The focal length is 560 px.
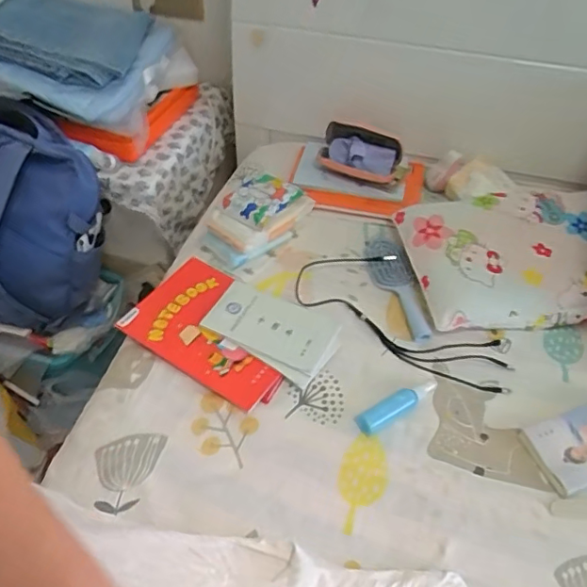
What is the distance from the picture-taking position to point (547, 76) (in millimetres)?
1029

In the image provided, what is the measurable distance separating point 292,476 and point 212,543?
0.419 ft

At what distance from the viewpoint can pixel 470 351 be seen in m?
0.85

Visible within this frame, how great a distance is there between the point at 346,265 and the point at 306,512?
43.3cm

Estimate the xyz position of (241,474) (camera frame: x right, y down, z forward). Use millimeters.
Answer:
(-66, 230, 707)

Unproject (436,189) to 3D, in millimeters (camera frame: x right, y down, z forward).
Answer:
(293, -212, 1152)

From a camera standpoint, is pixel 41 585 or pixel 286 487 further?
pixel 286 487

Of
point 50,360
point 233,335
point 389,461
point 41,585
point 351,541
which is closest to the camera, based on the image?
point 41,585

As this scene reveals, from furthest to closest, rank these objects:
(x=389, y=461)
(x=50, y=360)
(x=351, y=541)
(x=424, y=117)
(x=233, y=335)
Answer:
(x=424, y=117) → (x=50, y=360) → (x=233, y=335) → (x=389, y=461) → (x=351, y=541)

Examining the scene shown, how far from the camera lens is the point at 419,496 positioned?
70.5 centimetres

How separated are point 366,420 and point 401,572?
19.2cm

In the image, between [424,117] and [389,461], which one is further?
[424,117]

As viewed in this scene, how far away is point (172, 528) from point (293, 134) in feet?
2.67

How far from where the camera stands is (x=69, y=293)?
103.2cm

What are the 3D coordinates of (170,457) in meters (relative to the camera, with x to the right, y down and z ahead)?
(-0.162, 0.215, 0.726)

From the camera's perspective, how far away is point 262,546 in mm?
642

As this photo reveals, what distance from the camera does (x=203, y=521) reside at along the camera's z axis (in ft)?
2.17

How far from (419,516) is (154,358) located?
0.42 meters

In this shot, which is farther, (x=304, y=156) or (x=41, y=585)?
(x=304, y=156)

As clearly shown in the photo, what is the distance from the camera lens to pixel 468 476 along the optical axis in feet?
2.38

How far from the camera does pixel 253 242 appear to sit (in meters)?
0.94

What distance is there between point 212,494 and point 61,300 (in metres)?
0.53

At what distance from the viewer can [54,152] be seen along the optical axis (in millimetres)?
974
